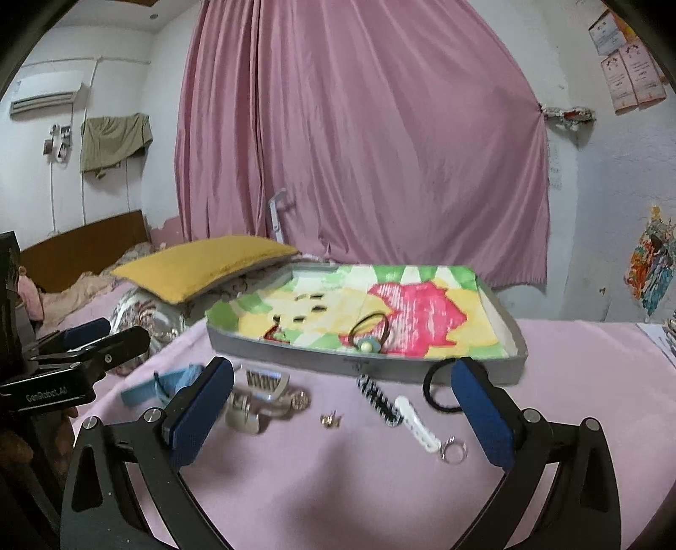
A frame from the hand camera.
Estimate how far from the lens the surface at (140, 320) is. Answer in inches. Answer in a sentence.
It's about 19.9 inches away.
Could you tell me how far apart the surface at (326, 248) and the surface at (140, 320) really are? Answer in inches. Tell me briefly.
43.6 inches
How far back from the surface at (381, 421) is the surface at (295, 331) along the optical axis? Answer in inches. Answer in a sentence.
Depth difference is 5.0 inches.
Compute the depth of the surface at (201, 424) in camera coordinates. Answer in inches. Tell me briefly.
Estimated at 2.8 inches.
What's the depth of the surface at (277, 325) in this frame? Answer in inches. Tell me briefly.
Maybe 13.0 inches.
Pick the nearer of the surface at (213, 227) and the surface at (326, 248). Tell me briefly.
Going with the surface at (326, 248).
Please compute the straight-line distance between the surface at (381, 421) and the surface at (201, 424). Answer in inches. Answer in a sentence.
It's about 6.2 inches.
